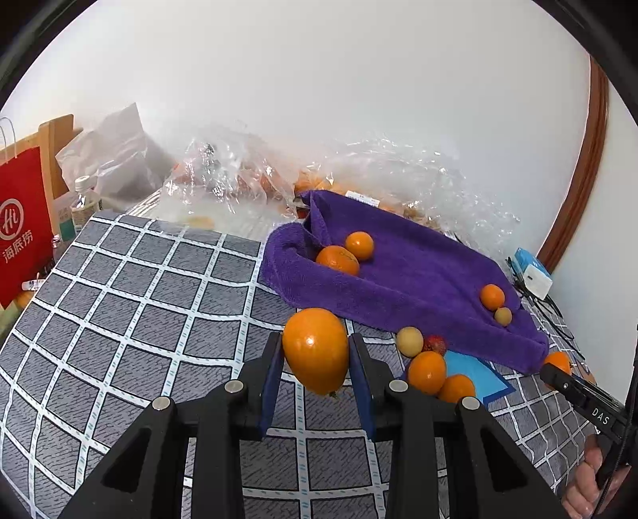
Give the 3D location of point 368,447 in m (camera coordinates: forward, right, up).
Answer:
(0.122, 0.032, -0.105)

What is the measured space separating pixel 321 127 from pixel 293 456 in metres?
0.487

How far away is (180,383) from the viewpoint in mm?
124

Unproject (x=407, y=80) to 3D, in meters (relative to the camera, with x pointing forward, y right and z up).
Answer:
(0.335, 0.177, 0.377)

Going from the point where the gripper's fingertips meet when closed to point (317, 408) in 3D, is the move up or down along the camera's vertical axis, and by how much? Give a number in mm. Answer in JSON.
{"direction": "down", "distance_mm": 48}

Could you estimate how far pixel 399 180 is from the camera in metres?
0.410

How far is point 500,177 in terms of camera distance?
425 millimetres

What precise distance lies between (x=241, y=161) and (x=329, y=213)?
14.5 centimetres

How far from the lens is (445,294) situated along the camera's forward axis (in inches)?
10.95

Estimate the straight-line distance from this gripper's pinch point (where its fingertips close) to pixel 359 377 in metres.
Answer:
0.048

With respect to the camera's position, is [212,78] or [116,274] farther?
[212,78]

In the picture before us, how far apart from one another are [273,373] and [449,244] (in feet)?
1.210

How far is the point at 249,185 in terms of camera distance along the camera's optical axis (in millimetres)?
293

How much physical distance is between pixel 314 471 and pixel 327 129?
0.494 metres

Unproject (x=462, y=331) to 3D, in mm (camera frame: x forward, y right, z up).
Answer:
(194, 136, -51)

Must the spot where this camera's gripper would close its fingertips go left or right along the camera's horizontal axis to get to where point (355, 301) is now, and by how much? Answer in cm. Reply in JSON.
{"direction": "right", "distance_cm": 3.2}

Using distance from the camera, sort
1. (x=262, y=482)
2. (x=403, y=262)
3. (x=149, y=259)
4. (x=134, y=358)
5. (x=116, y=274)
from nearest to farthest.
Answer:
(x=262, y=482), (x=134, y=358), (x=116, y=274), (x=149, y=259), (x=403, y=262)

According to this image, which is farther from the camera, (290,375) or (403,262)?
(403,262)

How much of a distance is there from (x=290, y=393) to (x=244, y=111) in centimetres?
48.2

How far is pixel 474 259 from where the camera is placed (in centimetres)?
35.4

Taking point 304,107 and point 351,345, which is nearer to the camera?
point 351,345

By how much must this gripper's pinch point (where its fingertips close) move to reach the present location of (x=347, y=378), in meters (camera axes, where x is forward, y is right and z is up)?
(0.031, 0.023, -0.037)

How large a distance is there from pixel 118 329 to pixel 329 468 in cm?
16.7

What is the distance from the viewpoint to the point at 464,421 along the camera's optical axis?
0.056 m

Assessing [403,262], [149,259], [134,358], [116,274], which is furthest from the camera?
[403,262]

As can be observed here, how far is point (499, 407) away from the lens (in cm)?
16.0

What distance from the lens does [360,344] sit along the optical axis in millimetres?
103
